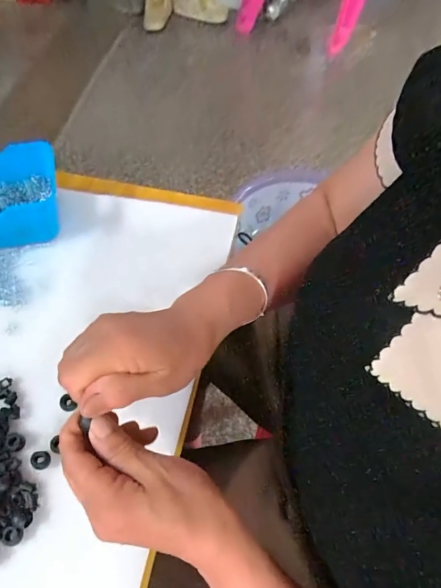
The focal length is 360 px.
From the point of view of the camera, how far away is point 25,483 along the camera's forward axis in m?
0.280

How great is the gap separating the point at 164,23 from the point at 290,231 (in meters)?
1.803

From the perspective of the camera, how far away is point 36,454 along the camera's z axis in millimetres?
293

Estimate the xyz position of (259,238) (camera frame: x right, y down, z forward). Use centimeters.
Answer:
(3.2, -4.5, 37.4)

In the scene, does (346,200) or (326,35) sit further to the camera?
(326,35)

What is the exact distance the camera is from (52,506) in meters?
0.282

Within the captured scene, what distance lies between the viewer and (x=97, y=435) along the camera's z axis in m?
0.210

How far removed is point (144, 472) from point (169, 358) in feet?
0.248

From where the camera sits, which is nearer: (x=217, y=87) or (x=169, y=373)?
(x=169, y=373)

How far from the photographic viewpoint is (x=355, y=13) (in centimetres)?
189.9

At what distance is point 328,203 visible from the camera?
15.24 inches

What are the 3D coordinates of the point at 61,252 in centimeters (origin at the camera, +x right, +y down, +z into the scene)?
(-19.3, -4.5, 43.0)

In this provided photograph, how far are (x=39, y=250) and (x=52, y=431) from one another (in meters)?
0.227

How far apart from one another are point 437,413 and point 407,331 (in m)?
0.045

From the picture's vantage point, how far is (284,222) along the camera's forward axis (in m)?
0.385

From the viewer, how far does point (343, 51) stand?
1.929 meters

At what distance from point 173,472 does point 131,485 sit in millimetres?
26

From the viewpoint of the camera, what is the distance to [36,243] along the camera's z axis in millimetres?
444

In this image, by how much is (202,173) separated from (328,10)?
107.2 centimetres

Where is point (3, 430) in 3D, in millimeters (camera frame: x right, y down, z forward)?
(-210, 132, 306)

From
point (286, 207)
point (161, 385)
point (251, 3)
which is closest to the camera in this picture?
point (161, 385)

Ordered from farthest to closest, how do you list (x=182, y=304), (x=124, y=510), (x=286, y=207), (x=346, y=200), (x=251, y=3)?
(x=251, y=3) → (x=286, y=207) → (x=346, y=200) → (x=182, y=304) → (x=124, y=510)

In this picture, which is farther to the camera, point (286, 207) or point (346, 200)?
point (286, 207)
